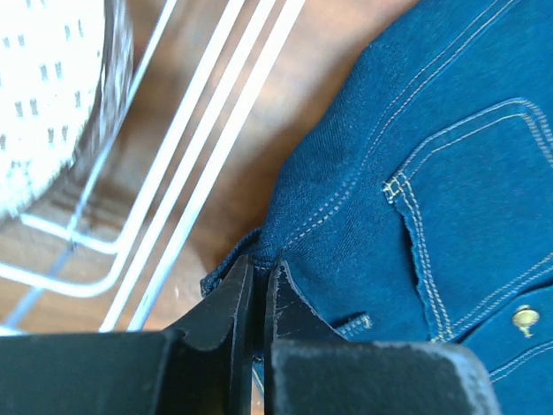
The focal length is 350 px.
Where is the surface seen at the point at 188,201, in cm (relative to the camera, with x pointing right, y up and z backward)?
(-4.8, 0.3, -18.9)

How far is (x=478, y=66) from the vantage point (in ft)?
0.639

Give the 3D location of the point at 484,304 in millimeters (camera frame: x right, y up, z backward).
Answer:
(143, -67, -232)

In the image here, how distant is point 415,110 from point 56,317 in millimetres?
230

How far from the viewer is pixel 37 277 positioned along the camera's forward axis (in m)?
0.181

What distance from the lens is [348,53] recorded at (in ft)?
0.622

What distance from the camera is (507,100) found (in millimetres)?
202

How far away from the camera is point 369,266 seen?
202mm

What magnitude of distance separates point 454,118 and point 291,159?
102 millimetres

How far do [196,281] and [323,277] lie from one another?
7.3cm

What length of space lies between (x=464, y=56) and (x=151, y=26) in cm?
16.9

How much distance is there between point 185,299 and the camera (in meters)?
0.201

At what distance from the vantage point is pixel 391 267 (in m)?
0.209

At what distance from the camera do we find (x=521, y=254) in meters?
0.229

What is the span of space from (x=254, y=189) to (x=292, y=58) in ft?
0.241

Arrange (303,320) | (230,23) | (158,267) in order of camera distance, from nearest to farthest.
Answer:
1. (303,320)
2. (230,23)
3. (158,267)

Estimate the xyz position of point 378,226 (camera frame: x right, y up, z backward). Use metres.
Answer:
(0.059, -0.011, -0.199)

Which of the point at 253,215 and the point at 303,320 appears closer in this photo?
the point at 303,320

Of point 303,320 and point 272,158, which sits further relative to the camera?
point 272,158

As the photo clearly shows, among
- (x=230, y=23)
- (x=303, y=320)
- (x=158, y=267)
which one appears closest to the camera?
(x=303, y=320)

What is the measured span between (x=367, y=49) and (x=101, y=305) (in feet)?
0.657

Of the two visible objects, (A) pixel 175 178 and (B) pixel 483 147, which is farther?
(B) pixel 483 147

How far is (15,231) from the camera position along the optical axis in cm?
17.4
